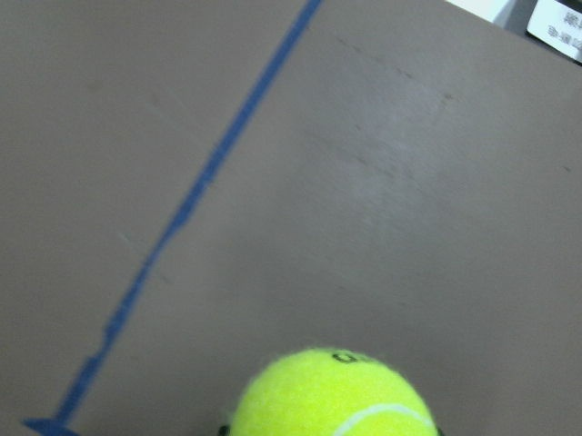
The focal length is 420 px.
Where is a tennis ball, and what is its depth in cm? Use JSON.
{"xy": [297, 394], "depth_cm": 13.3}
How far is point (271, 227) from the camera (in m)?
0.285
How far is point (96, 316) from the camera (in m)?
0.264
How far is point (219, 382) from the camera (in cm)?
26.0
